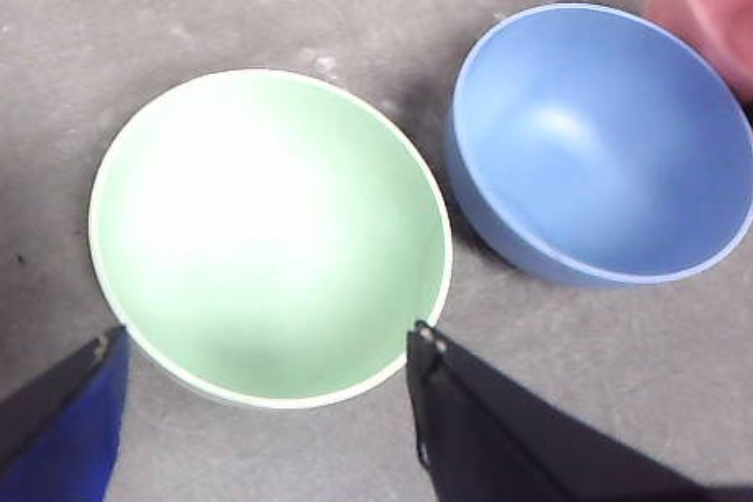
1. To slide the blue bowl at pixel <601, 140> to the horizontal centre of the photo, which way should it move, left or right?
left
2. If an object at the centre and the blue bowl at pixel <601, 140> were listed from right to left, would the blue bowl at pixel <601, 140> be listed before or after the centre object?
before
